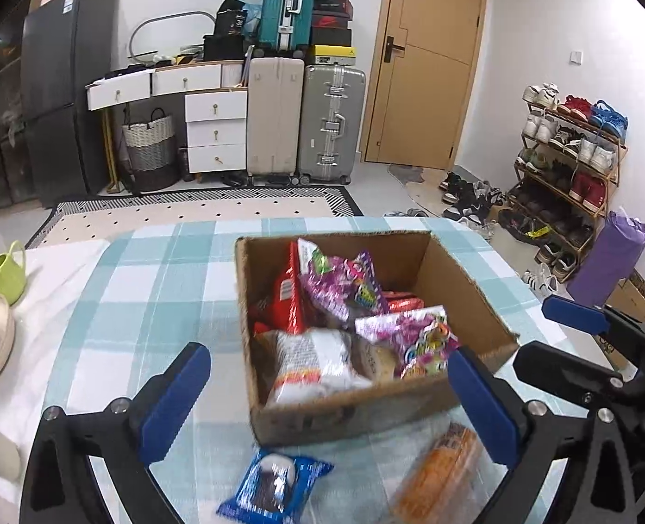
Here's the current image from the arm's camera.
the cardboard box located at <360, 413> z-depth - 17.4 cm.
depth to the surface at <432, 327> - 21.6 cm.
the surface at <369, 177> depth - 219.7 cm.
camera-nearest of the surface at <240, 148> and the surface at <443, 124> - The surface at <240, 148>.
farther from lens, the surface at <263, 196> or the surface at <405, 392> - The surface at <263, 196>.
the surface at <133, 304> distance to camera - 32.5 cm.
real distance the surface at <133, 304> to the cardboard box located at <360, 413> - 32.5 cm.
